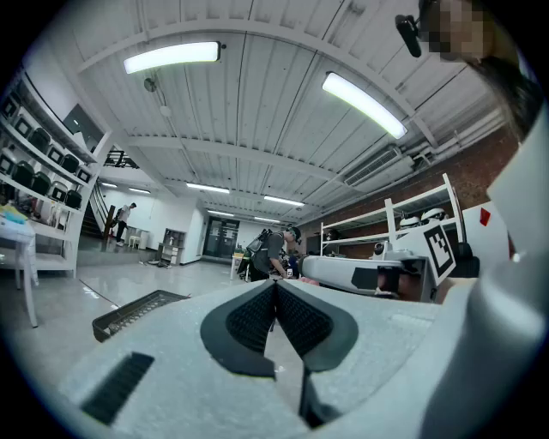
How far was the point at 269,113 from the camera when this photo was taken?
65.91 inches

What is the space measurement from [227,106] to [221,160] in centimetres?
148.2

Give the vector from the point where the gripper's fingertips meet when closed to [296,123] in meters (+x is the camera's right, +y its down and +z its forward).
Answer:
(0.331, -1.553, 1.687)

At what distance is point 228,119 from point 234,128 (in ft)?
0.627

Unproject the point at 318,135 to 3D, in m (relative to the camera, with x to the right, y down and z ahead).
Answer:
(0.752, -1.413, 1.964)

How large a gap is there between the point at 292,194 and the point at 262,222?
8.281ft

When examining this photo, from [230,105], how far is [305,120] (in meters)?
1.180

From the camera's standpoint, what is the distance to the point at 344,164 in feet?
8.364

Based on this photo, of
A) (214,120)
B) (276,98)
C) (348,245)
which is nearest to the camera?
(276,98)

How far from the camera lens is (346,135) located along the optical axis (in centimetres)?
184.8

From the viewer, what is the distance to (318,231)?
503.2 centimetres

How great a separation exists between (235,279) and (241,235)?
2.306 m

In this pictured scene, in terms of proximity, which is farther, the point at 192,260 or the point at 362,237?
the point at 192,260

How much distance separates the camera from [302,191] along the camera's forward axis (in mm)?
3997

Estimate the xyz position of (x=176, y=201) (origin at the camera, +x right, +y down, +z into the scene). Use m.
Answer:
(-4.308, -0.676, 4.834)

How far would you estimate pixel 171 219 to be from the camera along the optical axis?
461.7 centimetres

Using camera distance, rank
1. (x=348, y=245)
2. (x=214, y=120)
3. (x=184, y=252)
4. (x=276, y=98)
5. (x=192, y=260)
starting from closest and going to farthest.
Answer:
(x=276, y=98)
(x=214, y=120)
(x=348, y=245)
(x=184, y=252)
(x=192, y=260)

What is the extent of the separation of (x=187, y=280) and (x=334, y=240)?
3984 millimetres

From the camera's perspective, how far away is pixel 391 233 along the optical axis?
176.4cm

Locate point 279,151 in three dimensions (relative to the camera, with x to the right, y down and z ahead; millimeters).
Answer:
(83, -1337, 2484)

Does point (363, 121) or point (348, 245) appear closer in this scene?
point (363, 121)

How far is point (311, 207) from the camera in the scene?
5053 millimetres

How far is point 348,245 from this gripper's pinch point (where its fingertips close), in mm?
3973

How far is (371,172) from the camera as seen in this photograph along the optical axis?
220.8 centimetres

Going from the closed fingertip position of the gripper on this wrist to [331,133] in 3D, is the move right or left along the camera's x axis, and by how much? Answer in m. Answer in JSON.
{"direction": "right", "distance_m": 0.944}

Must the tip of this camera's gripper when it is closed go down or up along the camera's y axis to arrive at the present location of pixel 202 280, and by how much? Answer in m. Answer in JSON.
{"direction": "down", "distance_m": 1.766}

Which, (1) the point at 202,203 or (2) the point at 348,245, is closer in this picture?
(2) the point at 348,245
